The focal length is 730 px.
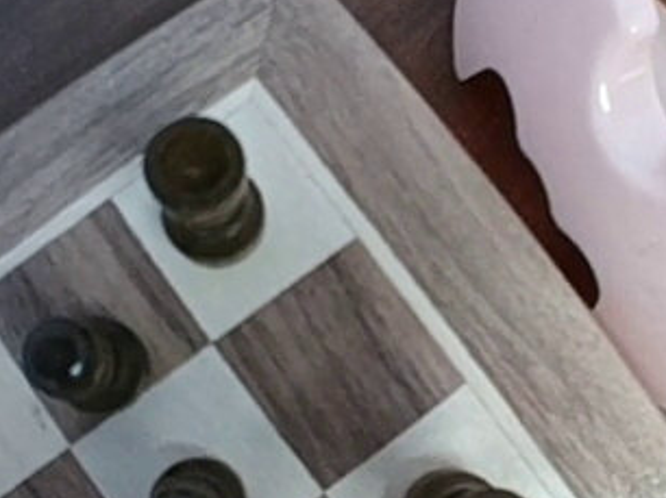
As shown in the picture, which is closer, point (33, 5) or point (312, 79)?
point (312, 79)

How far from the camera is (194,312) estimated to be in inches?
4.68

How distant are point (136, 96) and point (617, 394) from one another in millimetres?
100

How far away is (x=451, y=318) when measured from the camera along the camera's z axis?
0.12m

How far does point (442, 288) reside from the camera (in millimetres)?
122

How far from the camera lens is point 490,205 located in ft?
0.41

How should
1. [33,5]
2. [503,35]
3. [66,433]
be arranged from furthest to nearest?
[33,5] → [503,35] → [66,433]

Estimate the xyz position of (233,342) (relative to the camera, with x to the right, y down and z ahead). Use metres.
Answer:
(-0.016, 0.015, 0.118)

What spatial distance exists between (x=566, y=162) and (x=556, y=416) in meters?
0.04

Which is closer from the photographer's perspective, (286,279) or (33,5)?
(286,279)

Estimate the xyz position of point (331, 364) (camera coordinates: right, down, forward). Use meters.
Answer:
(0.000, 0.019, 0.119)

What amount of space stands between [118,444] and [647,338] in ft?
0.32

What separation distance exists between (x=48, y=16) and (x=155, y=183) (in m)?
0.09

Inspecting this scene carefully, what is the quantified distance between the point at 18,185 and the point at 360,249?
0.201ft

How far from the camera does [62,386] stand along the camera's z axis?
0.09 metres

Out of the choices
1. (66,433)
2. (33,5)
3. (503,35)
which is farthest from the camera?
(33,5)

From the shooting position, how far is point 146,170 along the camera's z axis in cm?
9.2

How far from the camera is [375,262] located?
0.12 meters

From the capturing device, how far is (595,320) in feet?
0.40

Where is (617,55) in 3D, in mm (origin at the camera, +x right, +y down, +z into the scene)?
(46, -31, 109)

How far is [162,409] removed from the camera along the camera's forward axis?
4.54 inches

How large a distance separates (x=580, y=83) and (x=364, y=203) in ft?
0.14
